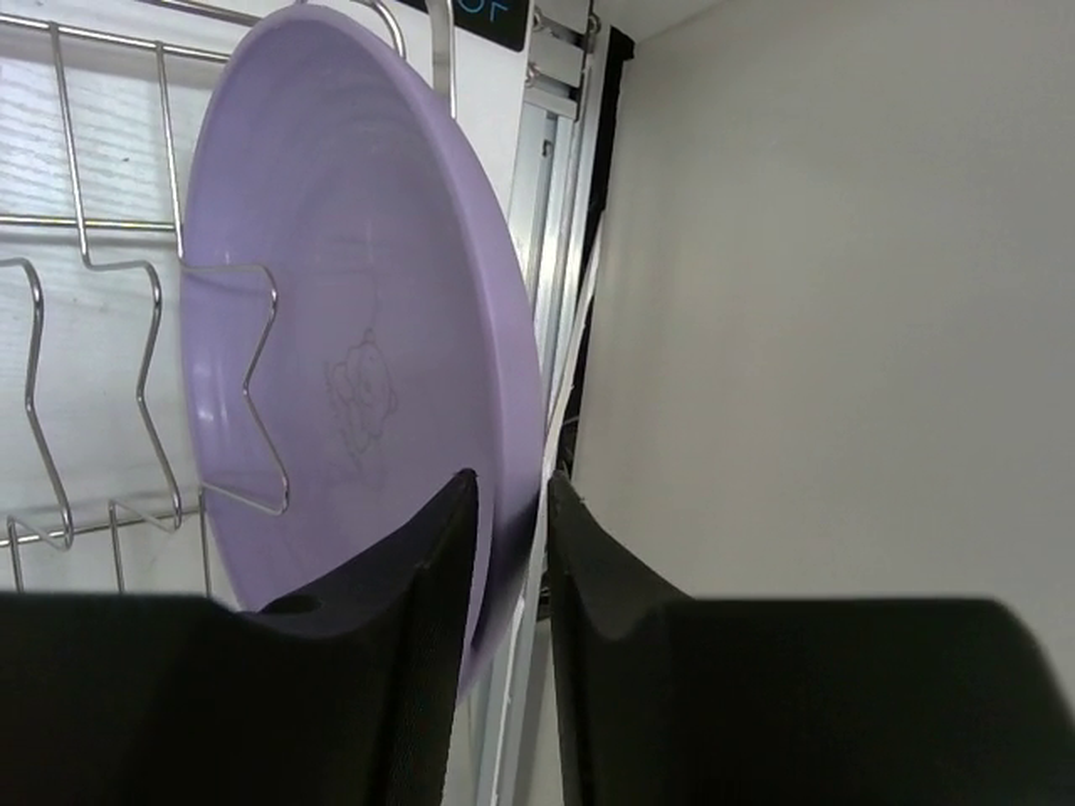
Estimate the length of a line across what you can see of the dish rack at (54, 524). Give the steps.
True size ≈ 18.7 cm
Opposite edges: (145, 39), (145, 526)
Apparent size = 526 − 39 = 487 px
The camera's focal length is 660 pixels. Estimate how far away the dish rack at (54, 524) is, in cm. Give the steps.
Depth = focal length × true size ÷ apparent size = 660 × 18.7 ÷ 487 = 25.3 cm
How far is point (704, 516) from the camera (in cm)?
35.7
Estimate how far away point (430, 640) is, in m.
0.08
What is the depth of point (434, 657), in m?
0.08
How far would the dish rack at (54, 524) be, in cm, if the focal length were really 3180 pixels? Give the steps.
Depth = focal length × true size ÷ apparent size = 3180 × 18.7 ÷ 487 = 122.1 cm
